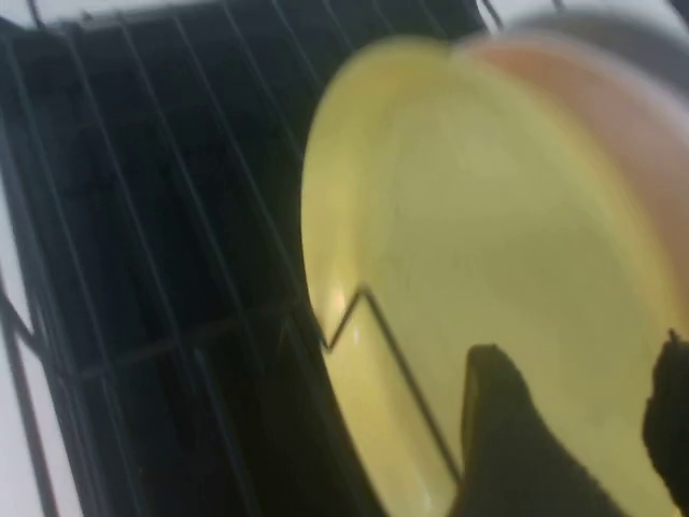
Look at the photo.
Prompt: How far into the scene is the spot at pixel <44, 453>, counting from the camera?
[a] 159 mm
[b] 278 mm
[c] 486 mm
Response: b

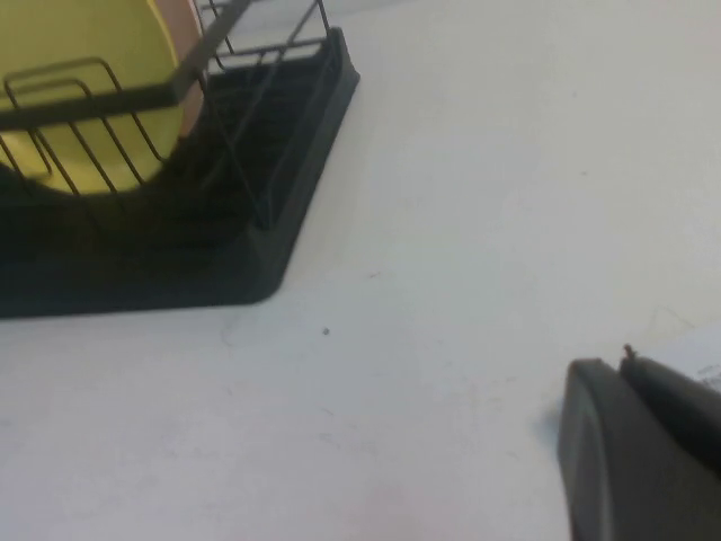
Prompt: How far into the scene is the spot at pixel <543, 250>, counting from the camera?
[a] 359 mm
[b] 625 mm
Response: a

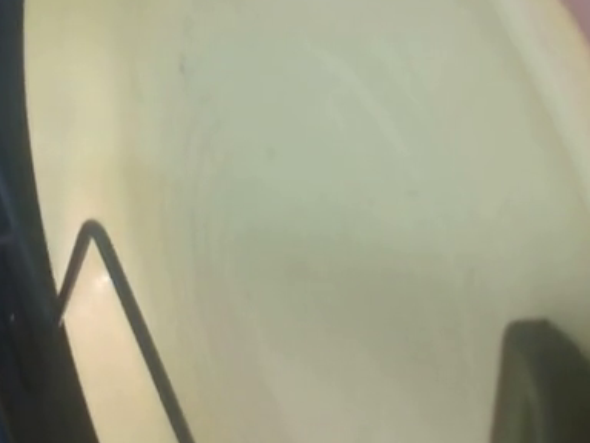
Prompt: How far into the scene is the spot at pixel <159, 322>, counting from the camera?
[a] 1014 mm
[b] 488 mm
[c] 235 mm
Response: c

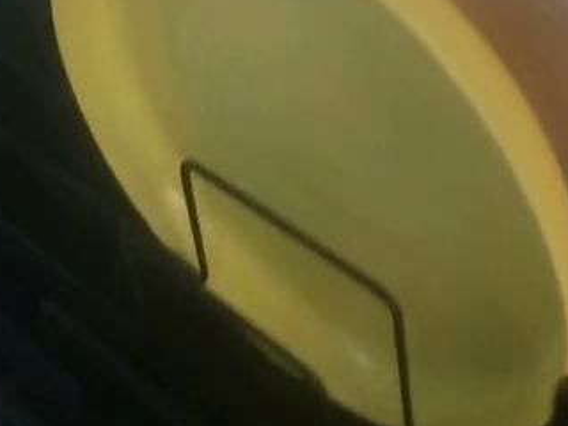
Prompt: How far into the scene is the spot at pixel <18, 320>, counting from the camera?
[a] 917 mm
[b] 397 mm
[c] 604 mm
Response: b

